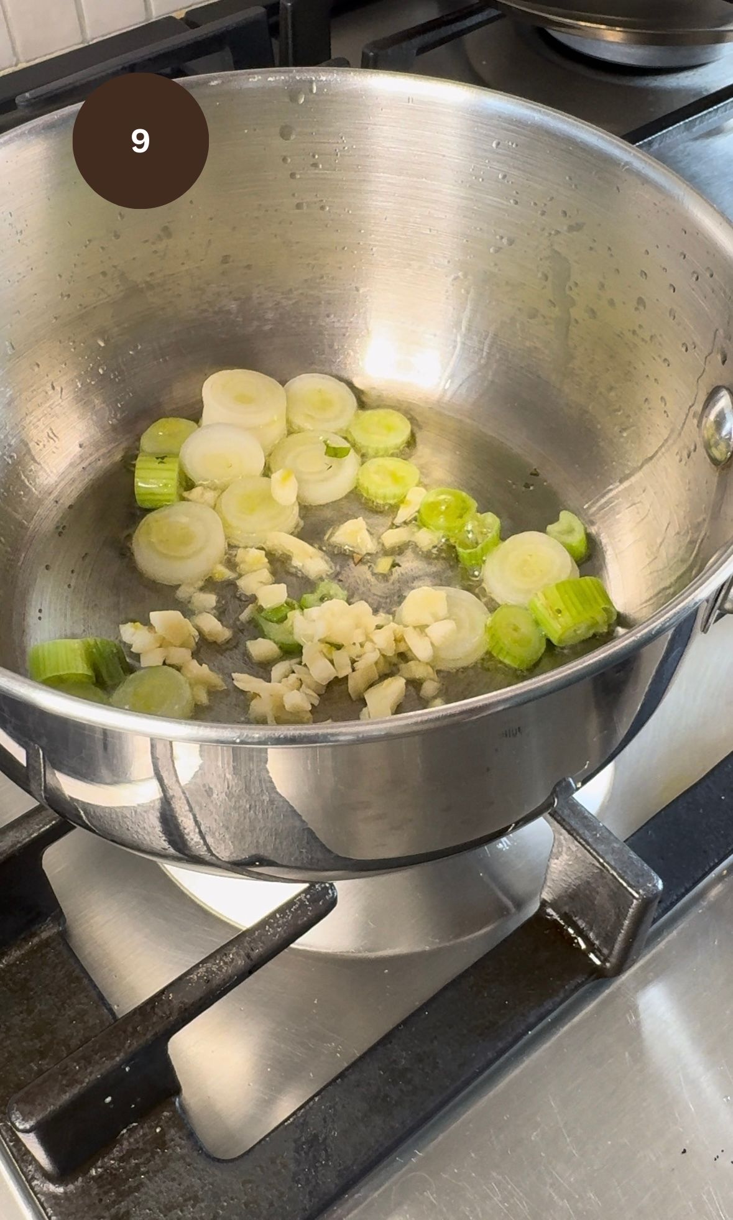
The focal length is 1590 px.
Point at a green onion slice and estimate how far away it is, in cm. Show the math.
Location: (573, 610)
Edges: (532, 615), (615, 607)
Size in pixels = sqrt((615 - 532)^2 + (615 - 607)^2) = 83 px
Real size: about 2.2 cm
Depth = focal length * real size / size in pixels = 1590 * 2.2 / 83 = 42.1 cm
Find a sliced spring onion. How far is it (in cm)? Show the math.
Location: (526, 568)
Edges: (483, 582), (566, 551)
Size in pixels = sqrt((566 - 483)^2 + (582 - 551)^2) = 89 px
Real size: about 2.4 cm
Depth = focal length * real size / size in pixels = 1590 * 2.4 / 89 = 42.9 cm
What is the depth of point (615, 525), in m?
0.444
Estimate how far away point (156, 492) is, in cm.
45.0
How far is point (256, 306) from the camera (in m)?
0.479
